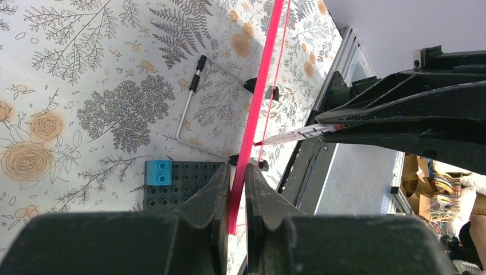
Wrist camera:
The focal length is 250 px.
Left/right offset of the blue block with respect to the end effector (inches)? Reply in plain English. The left/right gap between the gripper fingers and the blue block measures 4.3 inches left.
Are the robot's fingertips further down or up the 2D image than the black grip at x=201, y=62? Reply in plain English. The robot's fingertips are further down in the 2D image.
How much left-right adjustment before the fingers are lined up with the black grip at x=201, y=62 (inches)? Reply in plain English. The side offset from the fingertips to the black grip at x=201, y=62 works out to 2.7 inches left.
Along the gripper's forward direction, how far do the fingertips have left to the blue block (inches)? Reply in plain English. The approach depth from the fingertips to the blue block is about 3.6 inches.
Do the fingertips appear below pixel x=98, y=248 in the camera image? No.
